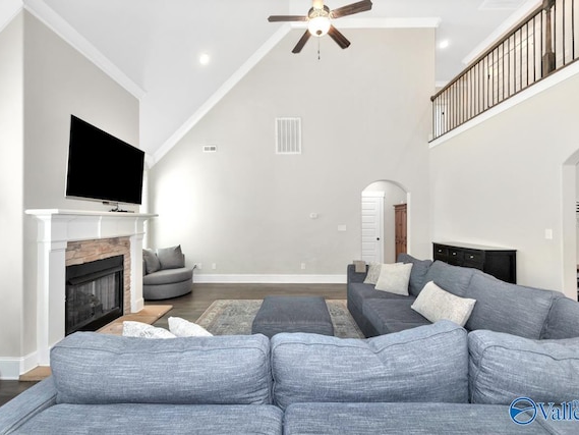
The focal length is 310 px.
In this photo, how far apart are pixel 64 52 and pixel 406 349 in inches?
153

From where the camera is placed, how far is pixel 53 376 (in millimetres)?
1143

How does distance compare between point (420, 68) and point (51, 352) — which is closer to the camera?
point (51, 352)

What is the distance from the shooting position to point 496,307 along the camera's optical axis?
2.13m

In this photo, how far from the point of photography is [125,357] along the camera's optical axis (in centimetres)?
108

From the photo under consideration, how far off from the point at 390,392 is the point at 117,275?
3.92 metres

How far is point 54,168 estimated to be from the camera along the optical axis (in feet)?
9.70

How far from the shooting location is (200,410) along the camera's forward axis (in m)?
1.04

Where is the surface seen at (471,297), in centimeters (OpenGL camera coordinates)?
(143, -63, -242)

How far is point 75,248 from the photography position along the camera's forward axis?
3166 mm

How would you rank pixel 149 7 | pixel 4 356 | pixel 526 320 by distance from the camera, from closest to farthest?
pixel 526 320
pixel 4 356
pixel 149 7

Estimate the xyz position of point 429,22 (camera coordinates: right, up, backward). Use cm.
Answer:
(277, 383, -607)

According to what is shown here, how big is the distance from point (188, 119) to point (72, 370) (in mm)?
5742

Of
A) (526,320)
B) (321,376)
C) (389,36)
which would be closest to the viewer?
(321,376)

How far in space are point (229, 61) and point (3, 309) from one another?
4746 mm

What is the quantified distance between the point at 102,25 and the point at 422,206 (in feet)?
19.1

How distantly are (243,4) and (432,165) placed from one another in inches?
173

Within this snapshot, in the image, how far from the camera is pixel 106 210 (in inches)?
150

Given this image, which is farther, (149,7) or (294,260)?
(294,260)

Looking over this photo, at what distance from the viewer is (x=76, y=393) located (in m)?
1.07

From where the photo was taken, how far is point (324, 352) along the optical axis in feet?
3.56

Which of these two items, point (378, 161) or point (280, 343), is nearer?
point (280, 343)

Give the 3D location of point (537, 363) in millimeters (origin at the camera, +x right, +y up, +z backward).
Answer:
(827, -485, -1026)
